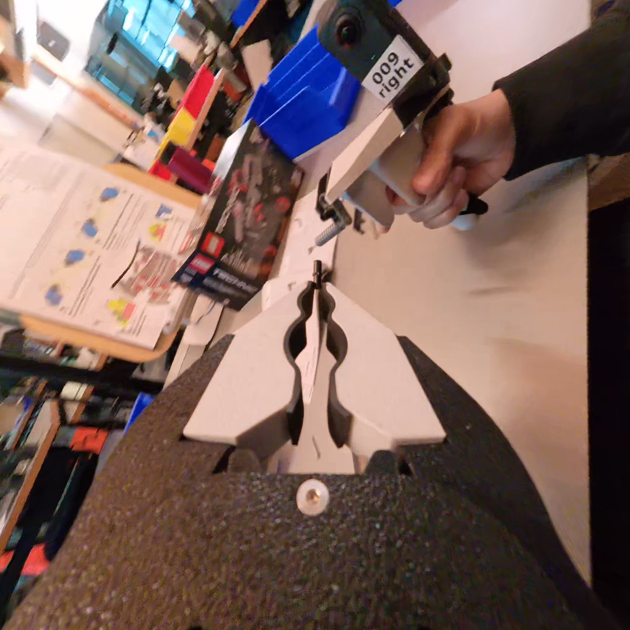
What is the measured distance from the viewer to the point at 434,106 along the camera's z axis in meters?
0.209

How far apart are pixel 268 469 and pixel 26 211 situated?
0.591 m

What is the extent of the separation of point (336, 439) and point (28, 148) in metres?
0.742

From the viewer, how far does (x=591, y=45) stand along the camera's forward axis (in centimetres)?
18.0

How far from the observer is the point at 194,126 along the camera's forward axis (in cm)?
174.9

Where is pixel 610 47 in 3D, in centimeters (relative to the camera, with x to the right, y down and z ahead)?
(19.5, -17.7, 17.5)

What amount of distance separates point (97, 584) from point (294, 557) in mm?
29

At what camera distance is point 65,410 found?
60.18 inches

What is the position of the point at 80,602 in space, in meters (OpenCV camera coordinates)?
(-0.034, 0.042, 0.039)

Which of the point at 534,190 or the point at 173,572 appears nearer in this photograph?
the point at 173,572

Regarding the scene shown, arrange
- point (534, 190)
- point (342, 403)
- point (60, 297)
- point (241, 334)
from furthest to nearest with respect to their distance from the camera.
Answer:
point (60, 297) > point (534, 190) > point (241, 334) > point (342, 403)

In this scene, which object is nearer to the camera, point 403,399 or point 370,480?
point 370,480

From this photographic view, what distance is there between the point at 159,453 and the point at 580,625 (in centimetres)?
7.8

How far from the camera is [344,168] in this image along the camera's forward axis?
0.149 metres

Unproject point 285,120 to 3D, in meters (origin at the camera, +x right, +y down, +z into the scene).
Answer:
(-0.058, -0.386, 0.527)

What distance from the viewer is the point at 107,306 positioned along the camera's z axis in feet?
1.568

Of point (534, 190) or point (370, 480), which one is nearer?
point (370, 480)

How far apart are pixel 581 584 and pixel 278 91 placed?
2.969 feet

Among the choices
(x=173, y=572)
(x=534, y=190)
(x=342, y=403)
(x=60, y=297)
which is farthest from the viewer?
(x=60, y=297)

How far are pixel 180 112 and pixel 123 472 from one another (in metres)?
2.339

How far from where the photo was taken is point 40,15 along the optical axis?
4145 mm

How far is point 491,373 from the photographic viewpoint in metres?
0.218

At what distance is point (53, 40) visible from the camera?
4.332 meters
